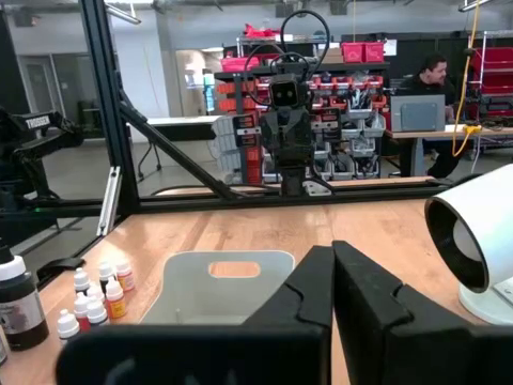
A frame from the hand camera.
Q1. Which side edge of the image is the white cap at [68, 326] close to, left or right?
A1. left

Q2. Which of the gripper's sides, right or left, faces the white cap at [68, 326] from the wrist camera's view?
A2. left

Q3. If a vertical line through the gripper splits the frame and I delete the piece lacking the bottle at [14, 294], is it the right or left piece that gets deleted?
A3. right

